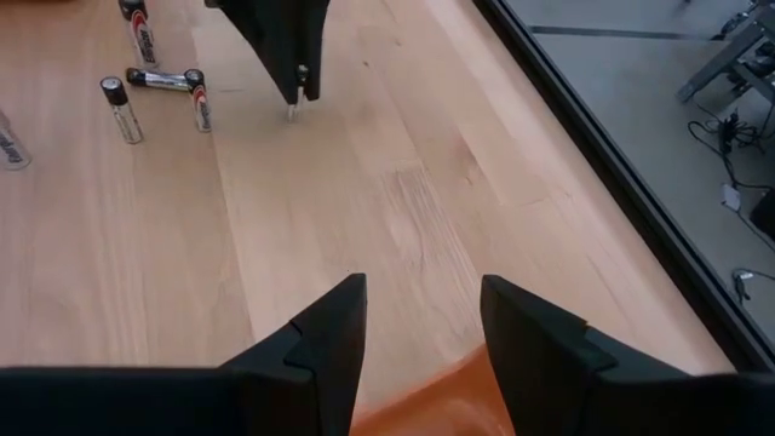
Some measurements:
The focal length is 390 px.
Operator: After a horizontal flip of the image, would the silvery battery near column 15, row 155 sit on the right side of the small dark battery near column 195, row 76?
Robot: yes
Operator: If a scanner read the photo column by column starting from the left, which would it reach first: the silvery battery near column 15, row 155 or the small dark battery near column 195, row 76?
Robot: the silvery battery
